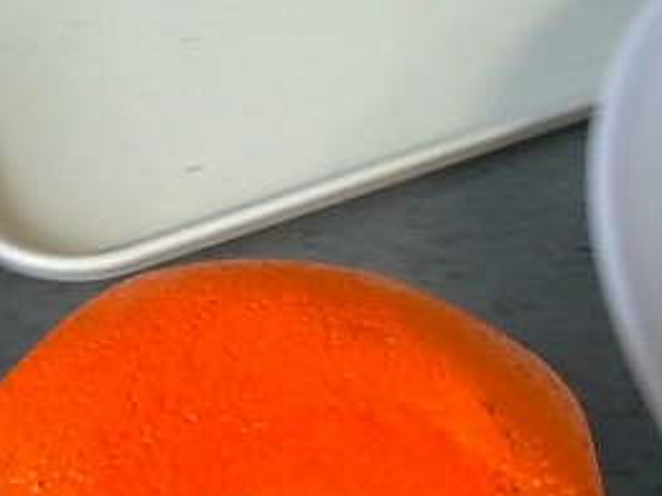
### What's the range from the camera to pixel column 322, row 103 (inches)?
10.0

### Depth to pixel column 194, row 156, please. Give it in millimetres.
240

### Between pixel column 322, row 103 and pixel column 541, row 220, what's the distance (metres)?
0.059

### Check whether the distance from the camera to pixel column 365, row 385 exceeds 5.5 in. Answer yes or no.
no

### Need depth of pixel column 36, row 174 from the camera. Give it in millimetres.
231

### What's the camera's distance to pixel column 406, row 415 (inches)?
3.2

